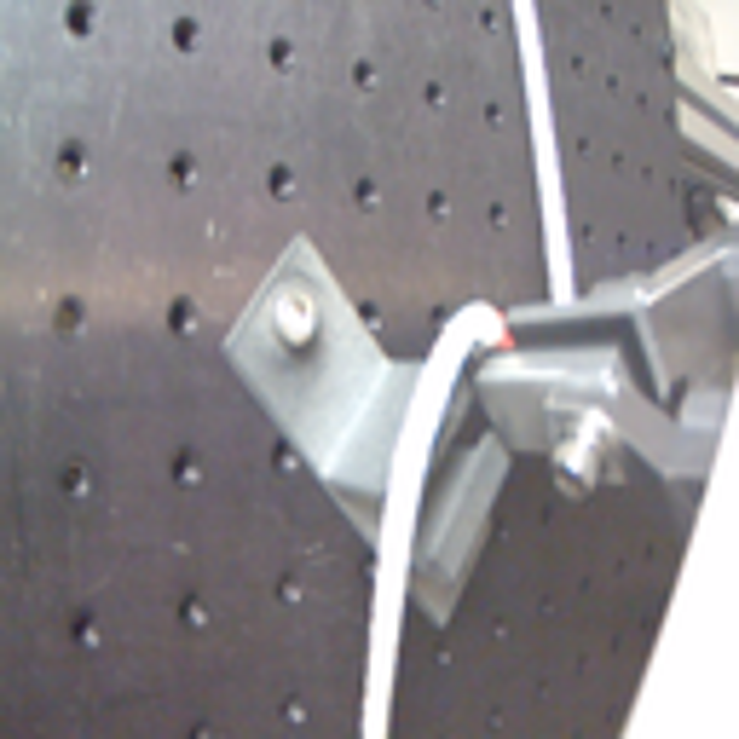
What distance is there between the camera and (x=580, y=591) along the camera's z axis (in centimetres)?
21.4

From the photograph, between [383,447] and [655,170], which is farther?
[655,170]

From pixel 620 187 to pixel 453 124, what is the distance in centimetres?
9.4

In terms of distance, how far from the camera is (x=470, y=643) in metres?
0.178

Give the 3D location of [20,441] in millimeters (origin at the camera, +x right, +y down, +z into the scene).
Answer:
(-71, 10, 107)

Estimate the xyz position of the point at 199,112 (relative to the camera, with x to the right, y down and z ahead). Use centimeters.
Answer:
(-4.0, -4.4, 12.8)

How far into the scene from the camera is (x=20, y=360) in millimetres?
107

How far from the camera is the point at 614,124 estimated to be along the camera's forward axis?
0.226 meters

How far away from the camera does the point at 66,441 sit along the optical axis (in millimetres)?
113

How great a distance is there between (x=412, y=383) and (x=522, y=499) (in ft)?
0.225

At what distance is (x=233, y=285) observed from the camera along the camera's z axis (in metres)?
0.134

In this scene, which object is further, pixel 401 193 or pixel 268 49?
pixel 401 193

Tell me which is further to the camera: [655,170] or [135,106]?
[655,170]

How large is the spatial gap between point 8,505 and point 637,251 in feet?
0.758

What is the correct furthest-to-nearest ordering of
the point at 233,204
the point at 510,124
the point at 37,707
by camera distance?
the point at 510,124 → the point at 233,204 → the point at 37,707

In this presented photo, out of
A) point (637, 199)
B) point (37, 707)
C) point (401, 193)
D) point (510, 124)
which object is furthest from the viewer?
point (637, 199)

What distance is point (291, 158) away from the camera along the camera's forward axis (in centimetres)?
14.2

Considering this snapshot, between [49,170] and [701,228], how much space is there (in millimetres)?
568

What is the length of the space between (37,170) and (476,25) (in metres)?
0.133

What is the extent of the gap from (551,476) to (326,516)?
88 millimetres

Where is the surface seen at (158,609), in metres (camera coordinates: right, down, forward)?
(-0.047, 0.039, 0.124)

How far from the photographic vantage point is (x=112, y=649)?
0.117 m

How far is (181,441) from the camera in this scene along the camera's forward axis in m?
0.127
